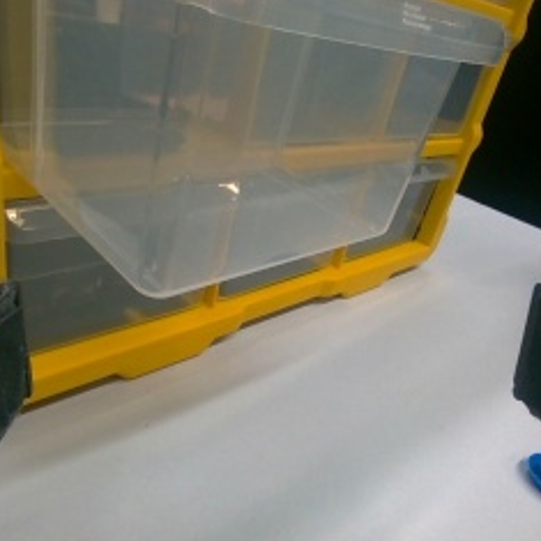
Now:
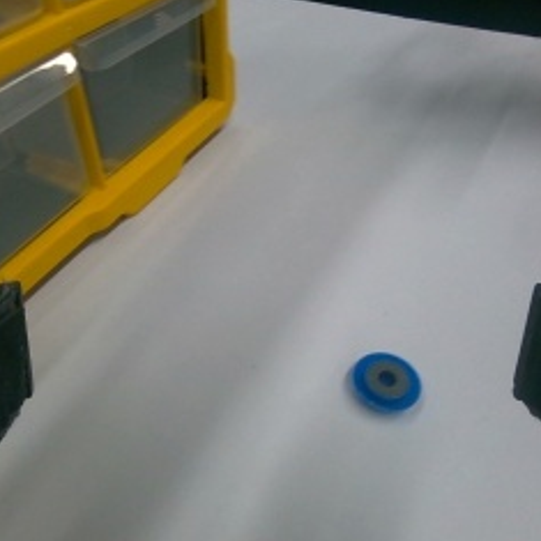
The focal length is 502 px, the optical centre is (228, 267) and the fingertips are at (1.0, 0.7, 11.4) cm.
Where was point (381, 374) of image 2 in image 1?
out of view
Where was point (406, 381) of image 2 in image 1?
out of view
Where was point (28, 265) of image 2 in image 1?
[270, 298]
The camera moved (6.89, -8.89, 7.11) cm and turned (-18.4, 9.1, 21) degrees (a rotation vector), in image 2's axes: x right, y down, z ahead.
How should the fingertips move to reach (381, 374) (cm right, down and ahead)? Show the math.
In image 1: out of view, so can't triangulate
Depth by eye ≈ 22.0 cm
Right of the camera = (x - centre x) · depth / focal length = (381 - 228) · 22.0 / 502 = 6.7 cm
Down from the camera = (y - centre y) · depth / focal length = (374 - 267) · 22.0 / 502 = 4.7 cm
Offset = (right, down, depth) - fingertips = (6.7, 4.7, 22.0) - (1.0, 0.7, 11.4) = (5.7, 4.0, 10.6) cm
Would the fingertips close on that exact spot? no
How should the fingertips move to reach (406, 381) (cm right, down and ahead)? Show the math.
In image 1: out of view, so can't triangulate
Depth by eye ≈ 21.6 cm
Right of the camera = (x - centre x) · depth / focal length = (406 - 228) · 21.6 / 502 = 7.7 cm
Down from the camera = (y - centre y) · depth / focal length = (381 - 267) · 21.6 / 502 = 4.9 cm
Offset = (right, down, depth) - fingertips = (7.7, 4.9, 21.6) - (1.0, 0.7, 11.4) = (6.7, 4.2, 10.2) cm
Would the fingertips close on that exact spot? no
